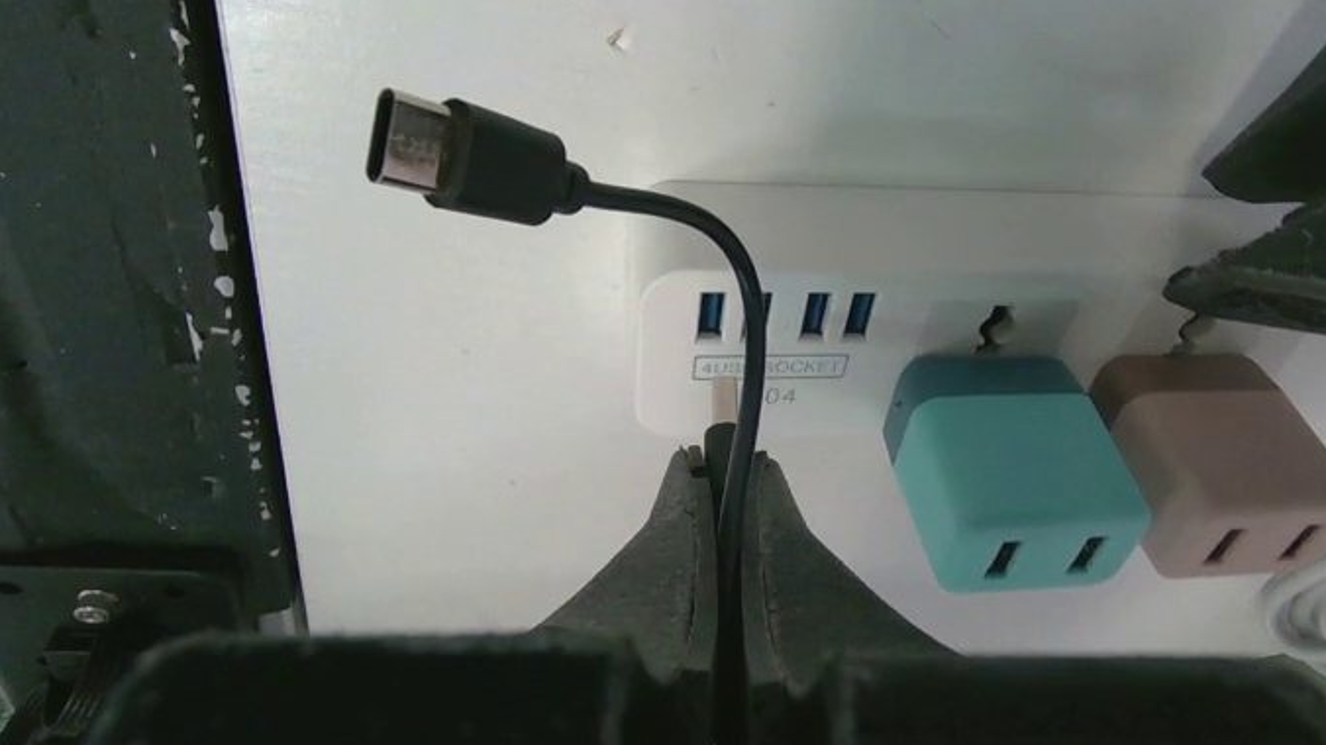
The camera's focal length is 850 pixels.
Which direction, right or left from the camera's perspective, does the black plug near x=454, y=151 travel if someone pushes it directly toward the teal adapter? right
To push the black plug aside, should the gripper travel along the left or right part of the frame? left
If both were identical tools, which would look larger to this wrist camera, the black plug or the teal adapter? the black plug
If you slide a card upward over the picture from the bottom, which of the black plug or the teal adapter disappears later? the black plug
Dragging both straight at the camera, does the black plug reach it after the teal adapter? no
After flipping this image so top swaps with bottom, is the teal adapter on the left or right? right
